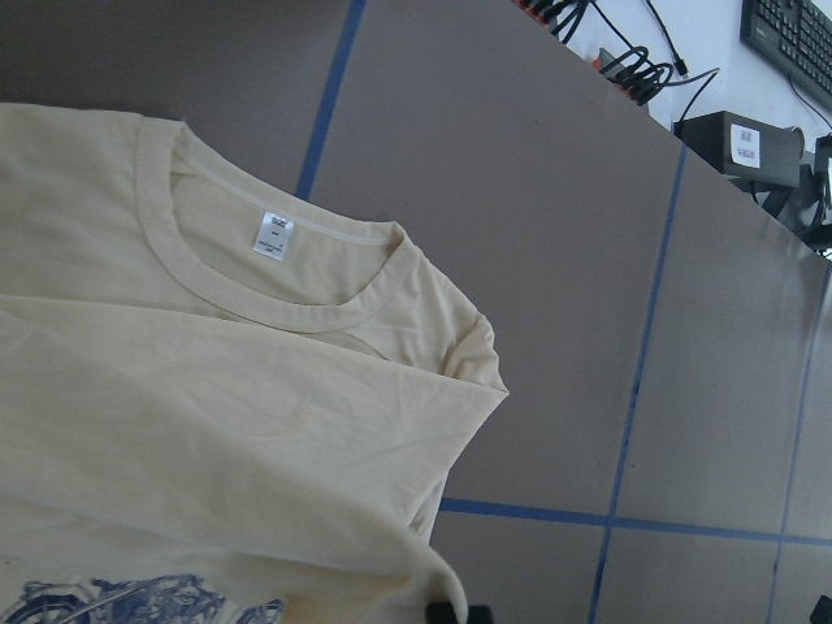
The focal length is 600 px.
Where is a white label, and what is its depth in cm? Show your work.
Position in the image: (271, 234)
Edges: (267, 255), (280, 217)
Size in pixels = √((280 − 267)² + (255 − 217)²) = 40 px
True size ≈ 2.5 cm
Distance = focal length × true size / size in pixels = 600 × 2.5 / 40 = 37.5 cm
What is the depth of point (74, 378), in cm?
23.9
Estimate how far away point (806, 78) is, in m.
1.023
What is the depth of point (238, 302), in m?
0.359
